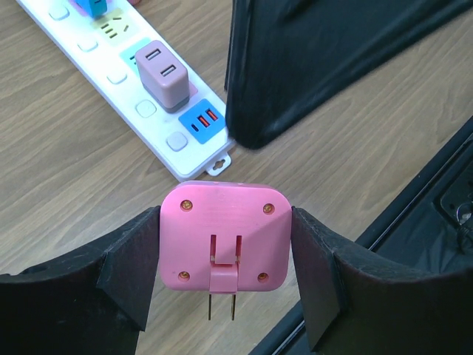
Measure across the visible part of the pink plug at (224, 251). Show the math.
Real size ≈ 6.3 cm
Opposite edges: (160, 248), (288, 254)
Size in pixels = √((288 - 160)² + (254 - 248)²) = 128 px
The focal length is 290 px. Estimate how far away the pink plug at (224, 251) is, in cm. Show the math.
Depth = focal length × real size / size in pixels = 290 × 6.3 / 128 = 14.3 cm
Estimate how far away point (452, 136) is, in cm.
34.0
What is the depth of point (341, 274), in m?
0.075
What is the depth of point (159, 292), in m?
0.250
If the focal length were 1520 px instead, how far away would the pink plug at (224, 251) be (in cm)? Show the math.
Depth = focal length × real size / size in pixels = 1520 × 6.3 / 128 = 74.8 cm
